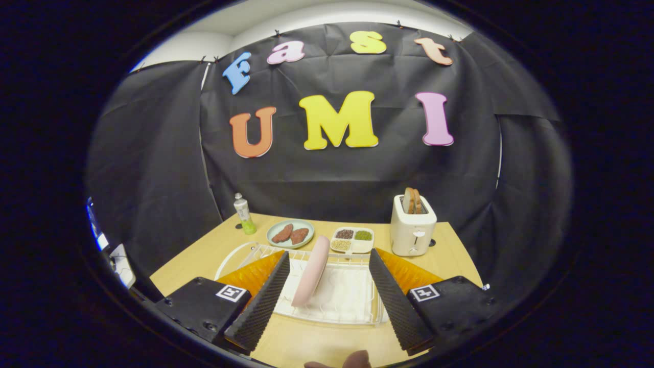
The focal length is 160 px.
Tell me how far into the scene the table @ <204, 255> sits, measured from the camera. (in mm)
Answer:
467 millimetres
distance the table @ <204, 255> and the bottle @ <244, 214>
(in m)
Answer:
0.295 metres
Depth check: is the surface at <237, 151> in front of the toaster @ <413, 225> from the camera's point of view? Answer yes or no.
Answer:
No
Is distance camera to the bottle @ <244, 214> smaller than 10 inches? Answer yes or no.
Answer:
No
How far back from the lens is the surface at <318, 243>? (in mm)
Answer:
312 millimetres
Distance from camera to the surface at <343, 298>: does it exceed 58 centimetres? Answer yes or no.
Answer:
No
